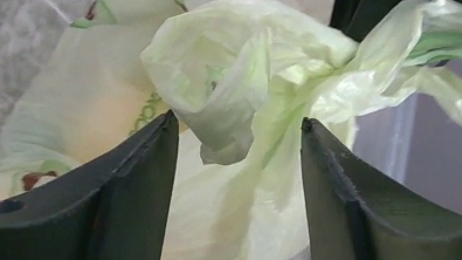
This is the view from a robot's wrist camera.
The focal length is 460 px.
The separation between the fingertips and the knot at (335, 76) measures 6.3cm.
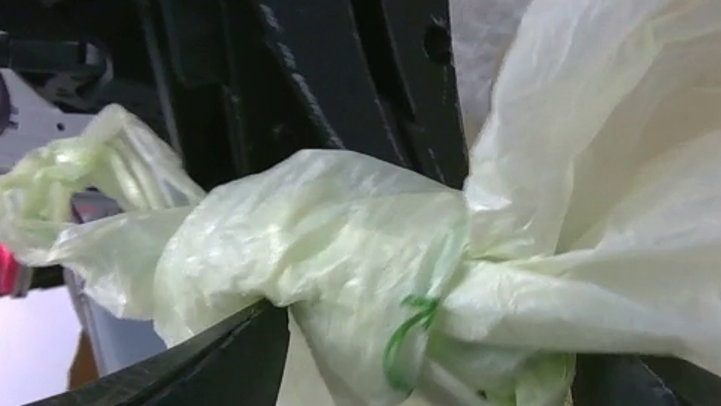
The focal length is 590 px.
The separation between the fingertips and the knot at (427, 311) measures 3.7cm.
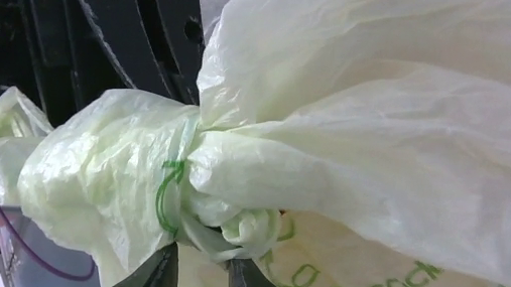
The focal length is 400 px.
The separation between the fingertips and the knot at (210, 217) measures 2.7cm.
